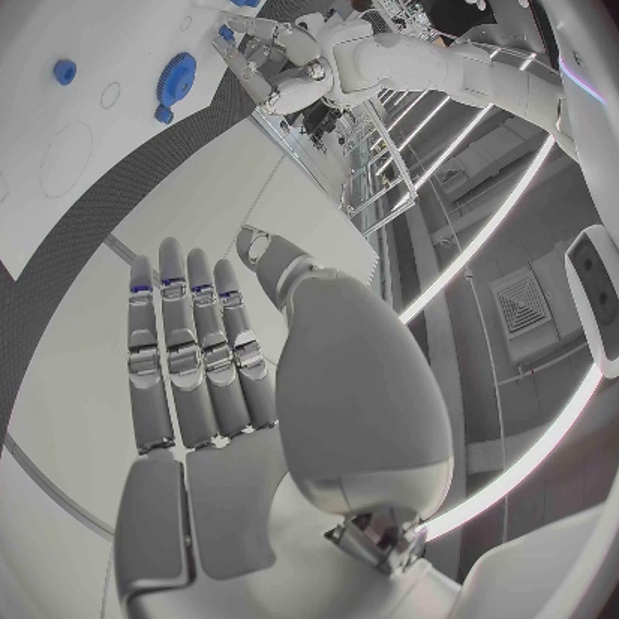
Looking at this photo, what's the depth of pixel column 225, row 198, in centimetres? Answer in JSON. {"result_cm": 83.4}
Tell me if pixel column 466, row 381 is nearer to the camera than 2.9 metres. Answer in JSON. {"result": true}
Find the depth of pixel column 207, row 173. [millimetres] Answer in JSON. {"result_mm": 777}
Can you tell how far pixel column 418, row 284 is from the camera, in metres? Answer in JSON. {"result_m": 2.131}
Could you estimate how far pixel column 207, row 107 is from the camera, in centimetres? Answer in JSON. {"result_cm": 28.2}
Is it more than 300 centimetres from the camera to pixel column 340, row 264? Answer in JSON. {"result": false}
